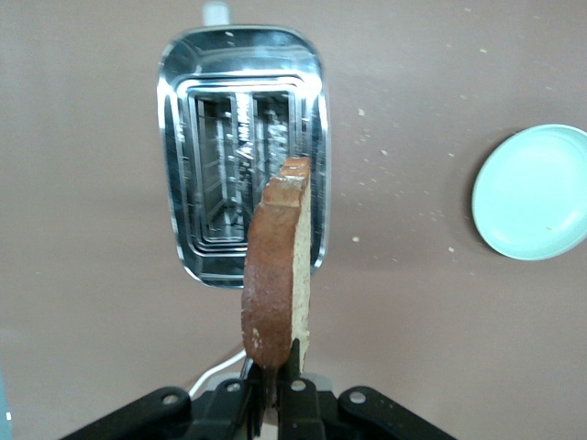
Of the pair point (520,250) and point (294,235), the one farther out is point (520,250).
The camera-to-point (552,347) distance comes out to 23.9 in.
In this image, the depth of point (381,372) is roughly 24.2 in.
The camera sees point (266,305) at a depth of 5.0 in.
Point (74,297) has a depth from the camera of 22.2 in.
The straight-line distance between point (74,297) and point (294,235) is 22.3 in.
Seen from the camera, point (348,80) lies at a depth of 19.1 in.
